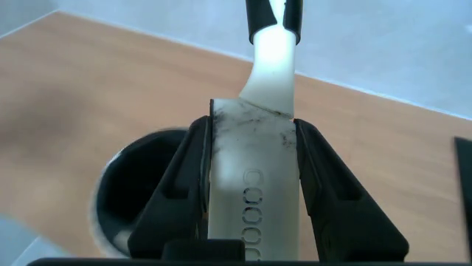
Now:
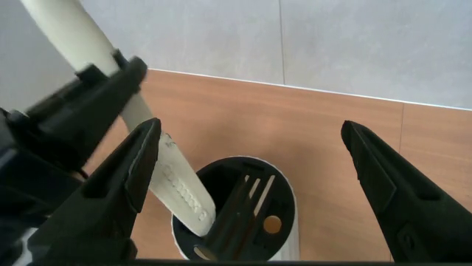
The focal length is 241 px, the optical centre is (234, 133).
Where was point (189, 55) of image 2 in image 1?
[147, 11]
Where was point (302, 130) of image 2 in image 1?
hidden
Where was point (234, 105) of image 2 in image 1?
[193, 74]
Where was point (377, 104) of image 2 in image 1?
[339, 90]
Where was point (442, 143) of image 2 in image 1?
[391, 135]
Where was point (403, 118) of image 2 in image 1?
[360, 107]
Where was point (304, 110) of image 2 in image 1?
hidden
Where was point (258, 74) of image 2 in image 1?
[223, 44]
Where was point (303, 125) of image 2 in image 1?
hidden
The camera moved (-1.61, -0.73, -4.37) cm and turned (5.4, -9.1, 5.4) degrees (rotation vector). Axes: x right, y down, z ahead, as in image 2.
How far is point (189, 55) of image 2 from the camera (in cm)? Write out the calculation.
Same point in image 1: (147, 11)
Lens distortion: small
Without the rotation = (147, 11) rotated by (-5.4, 9.1, -5.4) degrees = (182, 49)
Disparity in x = 182 − 189 = -7 px, too small to triangulate
Depth ≈ 83.7 cm
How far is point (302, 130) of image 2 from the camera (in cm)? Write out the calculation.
Same point in image 1: hidden, so can't triangulate
Depth ≈ 63.3 cm
